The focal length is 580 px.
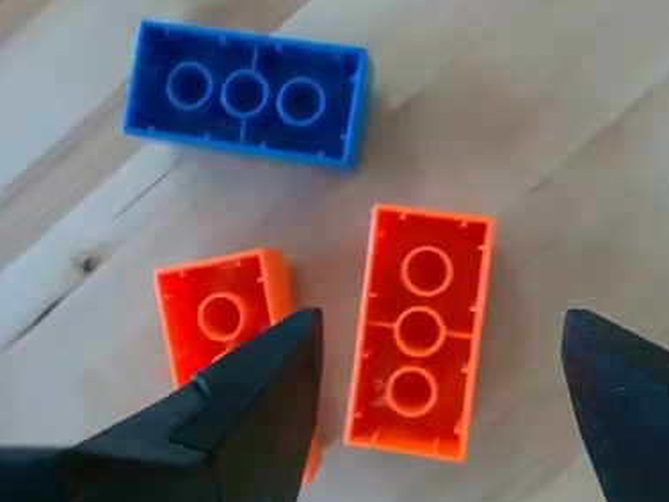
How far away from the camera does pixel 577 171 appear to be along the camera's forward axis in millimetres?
155

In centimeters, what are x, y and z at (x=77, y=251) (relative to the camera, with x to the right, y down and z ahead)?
(-8.0, 0.0, 19.0)

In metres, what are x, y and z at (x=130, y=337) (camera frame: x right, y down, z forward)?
(-0.062, 0.027, 0.186)

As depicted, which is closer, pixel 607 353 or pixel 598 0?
pixel 607 353

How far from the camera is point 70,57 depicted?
18.8cm

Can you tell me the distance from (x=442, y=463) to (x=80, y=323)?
11.9 centimetres

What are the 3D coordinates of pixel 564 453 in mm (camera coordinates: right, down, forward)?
(65, 57, 158)

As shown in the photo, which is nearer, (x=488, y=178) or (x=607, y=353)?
(x=607, y=353)

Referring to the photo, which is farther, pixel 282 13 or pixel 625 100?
pixel 282 13

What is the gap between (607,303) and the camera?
0.507 feet

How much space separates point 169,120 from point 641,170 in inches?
5.20

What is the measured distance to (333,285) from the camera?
174mm

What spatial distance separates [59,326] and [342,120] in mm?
112

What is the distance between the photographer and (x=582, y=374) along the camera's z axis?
0.094 metres

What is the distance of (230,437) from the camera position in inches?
2.54

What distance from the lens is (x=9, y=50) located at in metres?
0.191

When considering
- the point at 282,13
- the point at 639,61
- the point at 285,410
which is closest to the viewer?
the point at 285,410

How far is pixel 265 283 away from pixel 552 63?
101 millimetres

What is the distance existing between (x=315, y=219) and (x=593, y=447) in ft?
0.345

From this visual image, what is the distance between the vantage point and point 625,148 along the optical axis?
6.00 inches

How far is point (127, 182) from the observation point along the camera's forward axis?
0.612 ft

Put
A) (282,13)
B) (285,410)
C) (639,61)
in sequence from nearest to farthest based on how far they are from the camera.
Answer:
(285,410) < (639,61) < (282,13)

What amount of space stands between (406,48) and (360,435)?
0.356 feet
